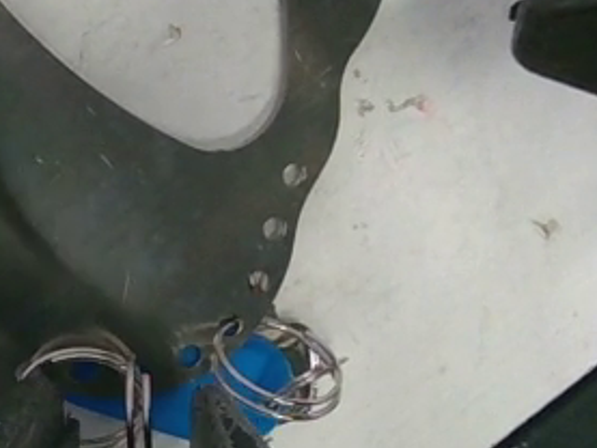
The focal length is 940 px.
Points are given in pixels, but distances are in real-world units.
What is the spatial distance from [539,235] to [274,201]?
6.3 centimetres

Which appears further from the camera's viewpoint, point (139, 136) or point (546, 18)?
point (139, 136)

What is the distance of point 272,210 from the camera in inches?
6.61

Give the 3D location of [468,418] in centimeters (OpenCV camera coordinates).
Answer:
(3.5, 4.1, 20.3)

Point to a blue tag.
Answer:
[171, 401]

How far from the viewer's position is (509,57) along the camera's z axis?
0.188m

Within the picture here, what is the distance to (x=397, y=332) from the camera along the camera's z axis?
0.619 ft

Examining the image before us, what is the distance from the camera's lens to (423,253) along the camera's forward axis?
188 millimetres

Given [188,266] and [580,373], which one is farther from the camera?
[580,373]

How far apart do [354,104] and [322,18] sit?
0.017m

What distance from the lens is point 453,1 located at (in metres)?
0.179

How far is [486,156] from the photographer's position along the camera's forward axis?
7.48 inches

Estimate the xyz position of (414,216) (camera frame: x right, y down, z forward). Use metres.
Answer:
(0.021, -0.001, 0.185)

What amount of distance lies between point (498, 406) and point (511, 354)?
0.012 meters

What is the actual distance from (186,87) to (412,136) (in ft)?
0.153

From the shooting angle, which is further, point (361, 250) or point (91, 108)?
point (361, 250)

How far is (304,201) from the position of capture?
0.171m

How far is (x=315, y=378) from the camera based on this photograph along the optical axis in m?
0.177
